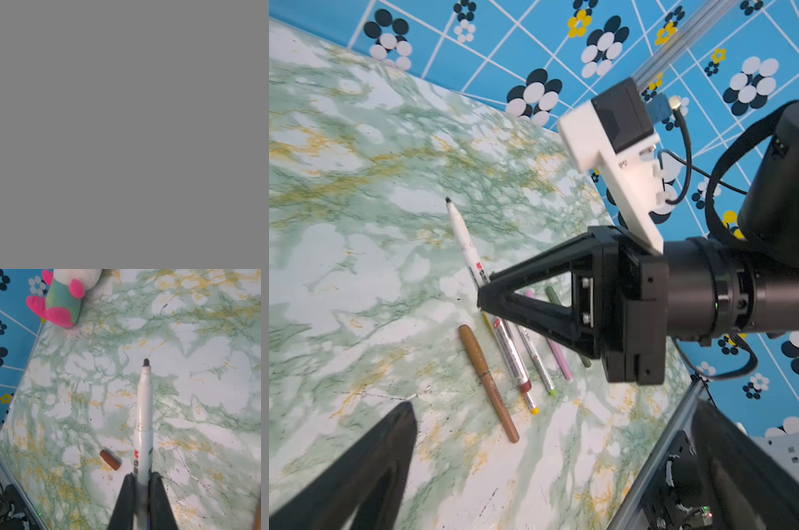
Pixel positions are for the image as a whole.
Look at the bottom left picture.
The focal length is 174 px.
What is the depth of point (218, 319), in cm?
26.1
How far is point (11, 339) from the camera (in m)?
0.486
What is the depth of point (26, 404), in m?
0.442
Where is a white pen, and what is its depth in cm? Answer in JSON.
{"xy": [143, 405], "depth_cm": 8.5}
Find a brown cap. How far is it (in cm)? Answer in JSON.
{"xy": [110, 460], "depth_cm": 29.1}
